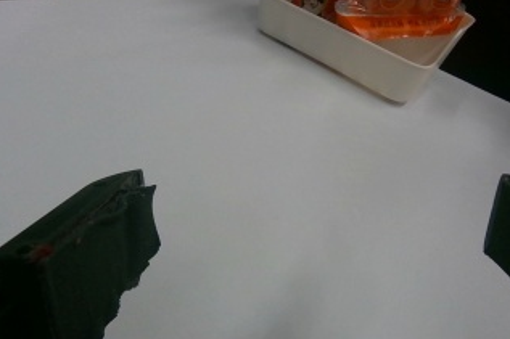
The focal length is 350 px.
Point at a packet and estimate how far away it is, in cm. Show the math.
Location: (391, 8)
Edges: (337, 10), (464, 10)
Size in pixels = 464 - 337 = 127 px
True size ≈ 14.5 cm
Distance from the camera = focal length × true size / size in pixels = 350 × 14.5 / 127 = 40.0 cm
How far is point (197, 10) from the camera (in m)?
0.438
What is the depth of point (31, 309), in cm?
5.3
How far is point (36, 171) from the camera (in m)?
0.198
